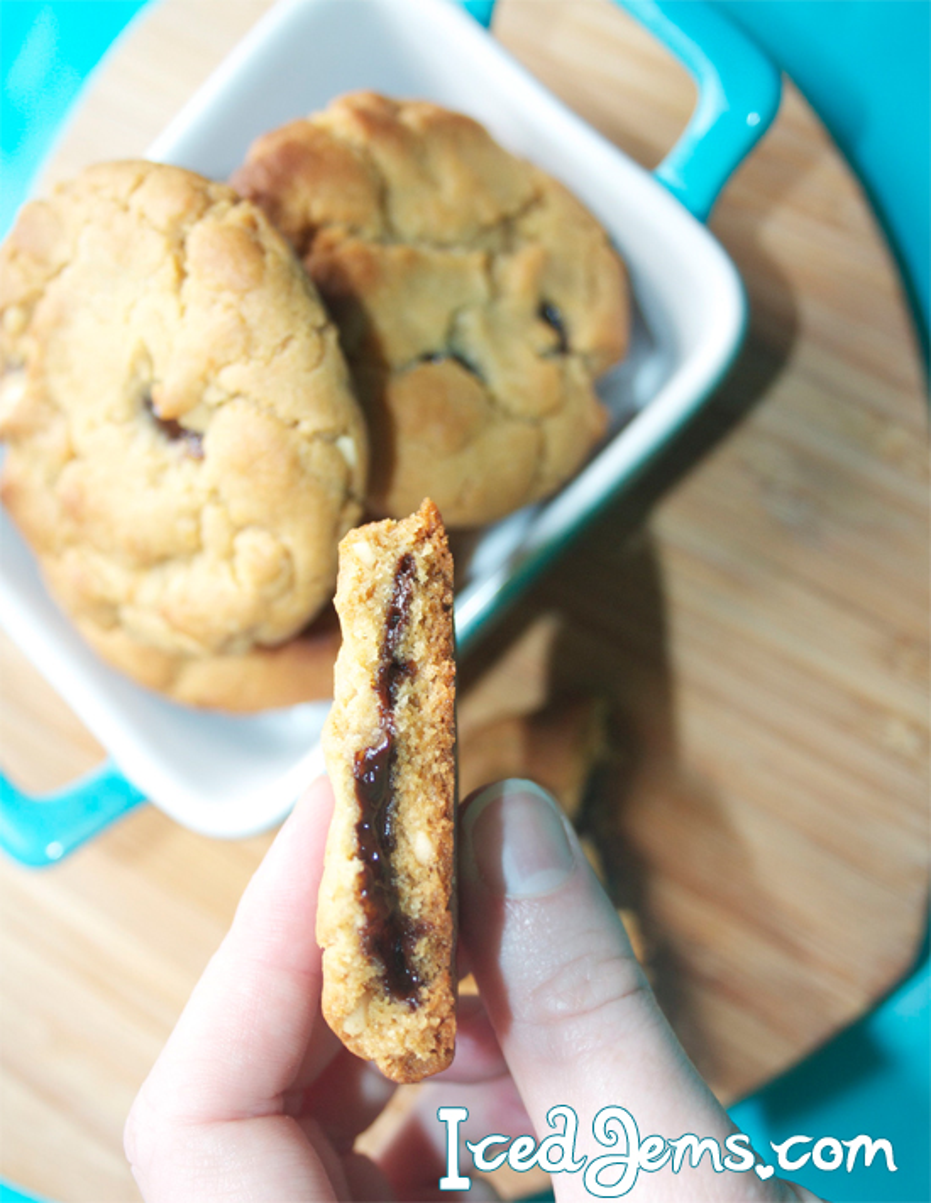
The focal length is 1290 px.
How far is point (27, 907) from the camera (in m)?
0.272
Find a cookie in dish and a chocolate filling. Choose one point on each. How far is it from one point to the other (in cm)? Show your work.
Cookie in dish: at (449, 298), depth ≈ 22.5 cm
Chocolate filling: at (383, 807), depth ≈ 16.4 cm
Gap across the image ≈ 8.0 cm
Depth gap = 22.5 - 16.4 = 6.1 cm
Distance = √(gap across the image² + depth gap²) = √(8.0² + 6.1²) = 10.1 cm
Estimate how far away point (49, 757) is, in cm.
27.3
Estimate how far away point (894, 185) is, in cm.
27.9
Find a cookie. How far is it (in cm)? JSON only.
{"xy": [393, 801], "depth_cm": 16.4}
